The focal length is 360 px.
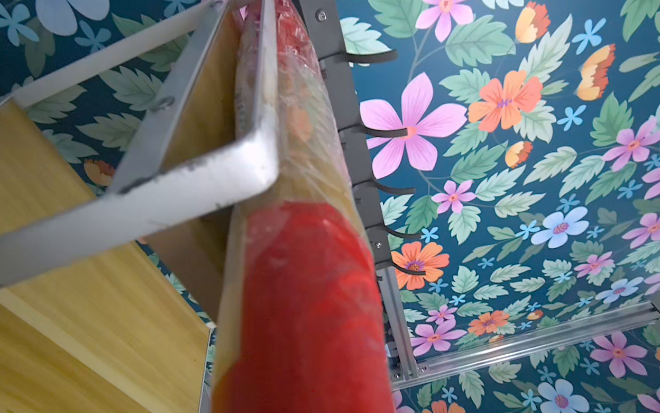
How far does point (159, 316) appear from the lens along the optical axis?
340mm

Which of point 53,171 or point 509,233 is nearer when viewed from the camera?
point 53,171

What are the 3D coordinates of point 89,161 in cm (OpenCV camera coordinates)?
(-28.2, -4.8, 40.7)

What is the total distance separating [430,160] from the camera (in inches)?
18.43

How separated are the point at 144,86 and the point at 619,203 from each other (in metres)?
0.678

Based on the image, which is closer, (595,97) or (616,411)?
(595,97)

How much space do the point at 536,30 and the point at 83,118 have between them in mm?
485

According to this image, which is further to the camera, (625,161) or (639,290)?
(639,290)

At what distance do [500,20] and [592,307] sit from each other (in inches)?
26.80

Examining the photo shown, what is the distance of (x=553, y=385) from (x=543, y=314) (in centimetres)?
13.8

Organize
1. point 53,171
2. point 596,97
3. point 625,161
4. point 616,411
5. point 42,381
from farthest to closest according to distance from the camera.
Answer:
point 616,411 → point 625,161 → point 596,97 → point 53,171 → point 42,381

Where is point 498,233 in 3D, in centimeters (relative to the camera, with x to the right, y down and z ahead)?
(26.9, 4.1, 57.4)

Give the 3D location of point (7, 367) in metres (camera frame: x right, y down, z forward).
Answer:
(-0.182, 0.085, 0.192)

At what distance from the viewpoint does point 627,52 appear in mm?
399

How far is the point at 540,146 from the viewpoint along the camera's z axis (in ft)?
1.546

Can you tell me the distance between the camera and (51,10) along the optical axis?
31.5 cm

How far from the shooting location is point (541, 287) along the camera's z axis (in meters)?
0.694

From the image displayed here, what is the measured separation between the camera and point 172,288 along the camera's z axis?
0.373 m

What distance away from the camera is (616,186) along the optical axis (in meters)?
0.534

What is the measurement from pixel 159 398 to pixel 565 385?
805 millimetres

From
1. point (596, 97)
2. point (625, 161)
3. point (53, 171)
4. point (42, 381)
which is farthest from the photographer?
point (625, 161)

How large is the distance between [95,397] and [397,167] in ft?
1.250

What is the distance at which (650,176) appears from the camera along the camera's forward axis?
1.736 feet
